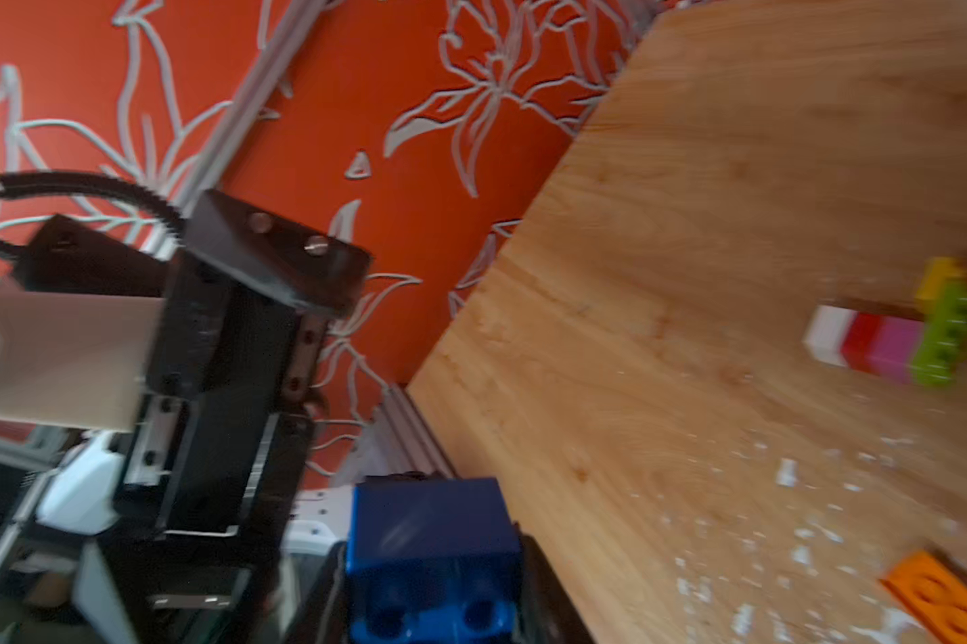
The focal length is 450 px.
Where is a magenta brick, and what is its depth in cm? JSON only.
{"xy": [896, 340], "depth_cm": 31.3}
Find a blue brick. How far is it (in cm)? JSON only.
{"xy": [431, 538], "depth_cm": 8.7}
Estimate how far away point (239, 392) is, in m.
0.174
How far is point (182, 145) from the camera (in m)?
0.590
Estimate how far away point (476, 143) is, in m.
0.744
